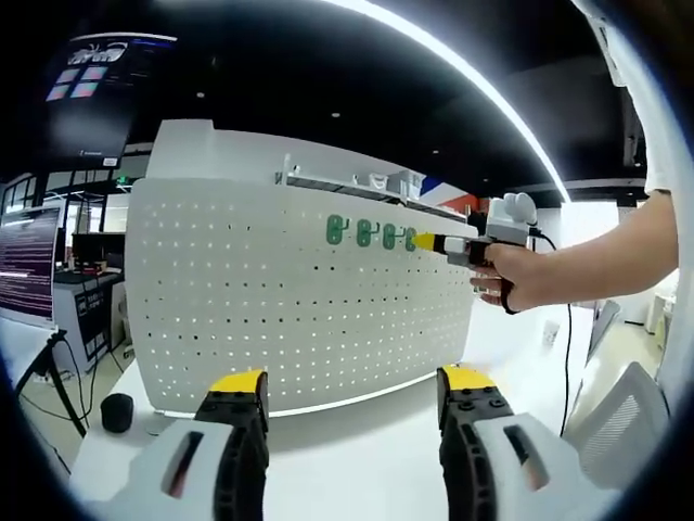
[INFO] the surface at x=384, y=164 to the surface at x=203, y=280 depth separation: 3.1 meters
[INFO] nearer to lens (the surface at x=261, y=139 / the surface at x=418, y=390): the surface at x=418, y=390
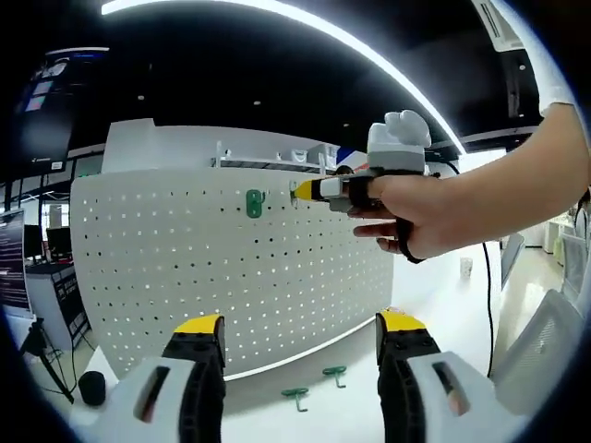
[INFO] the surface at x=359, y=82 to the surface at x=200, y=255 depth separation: 1.8 meters
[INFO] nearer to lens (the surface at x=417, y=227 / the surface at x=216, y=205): the surface at x=417, y=227
